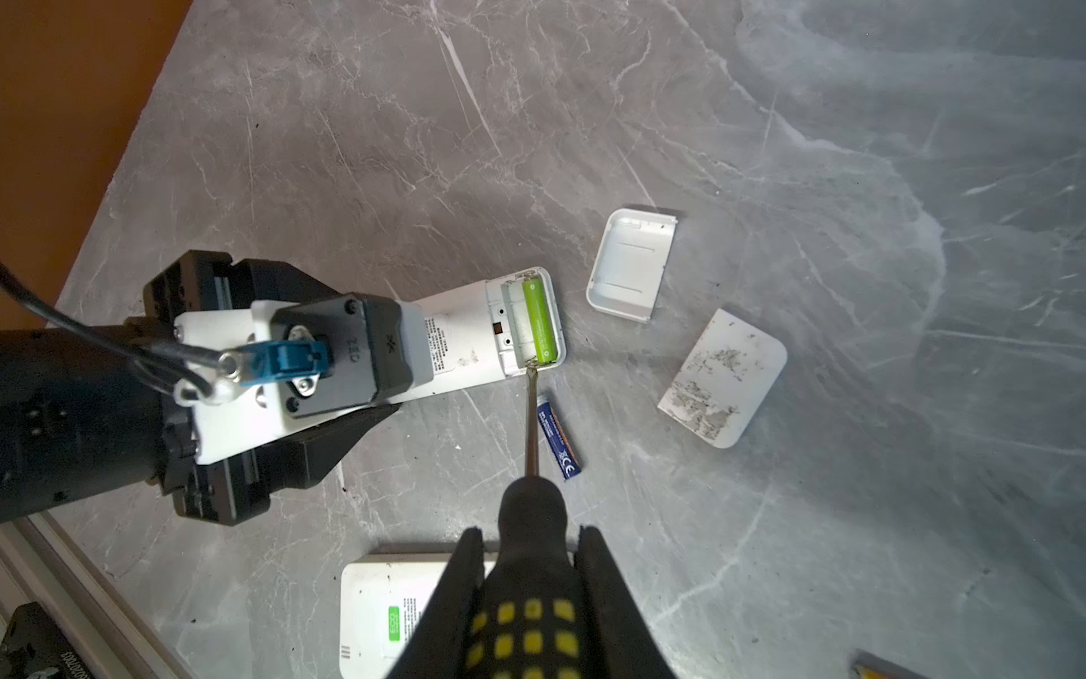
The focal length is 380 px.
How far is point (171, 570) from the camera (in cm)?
28.7
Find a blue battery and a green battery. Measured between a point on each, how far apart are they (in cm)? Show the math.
Blue battery: pixel (552, 430), depth ≈ 20.3 cm
Green battery: pixel (533, 286), depth ≈ 20.9 cm
Offset in the image plane ≈ 7.3 cm
Depth offset = 20.9 - 20.3 = 0.6 cm
Distance = sqrt(offset in the image plane^2 + depth offset^2) = sqrt(7.3^2 + 0.6^2) = 7.3 cm
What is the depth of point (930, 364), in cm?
16.2
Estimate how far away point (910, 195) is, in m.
0.177
